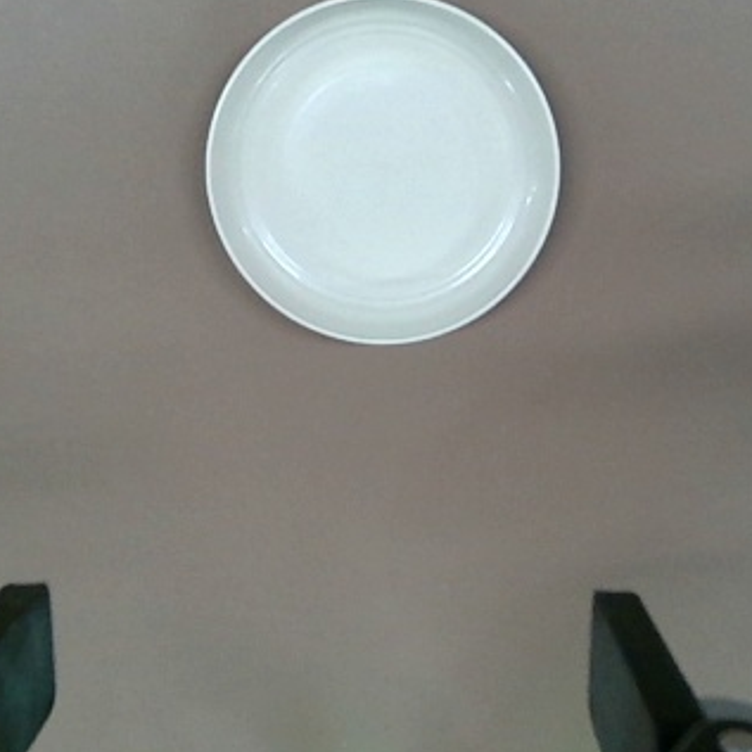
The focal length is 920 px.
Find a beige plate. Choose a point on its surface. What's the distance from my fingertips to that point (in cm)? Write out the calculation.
Where the fingertips would meet: pixel (329, 610), depth ~ 16.4 cm
Beige plate: pixel (380, 167), depth ~ 53.3 cm
Forward = object depth - fingertip depth = 53.3 - 16.4 = 36.9 cm
Right of the fingertips ~ 0.5 cm
Down from the fingertips ~ -12.3 cm
Total distance = sqrt(forward**2 + right**2 + down**2) = sqrt(36.9**2 + 0.5**2 + (-12.3)**2) = 38.9 cm
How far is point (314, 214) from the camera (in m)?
0.539
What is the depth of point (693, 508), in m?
0.593
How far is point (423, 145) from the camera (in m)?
0.529
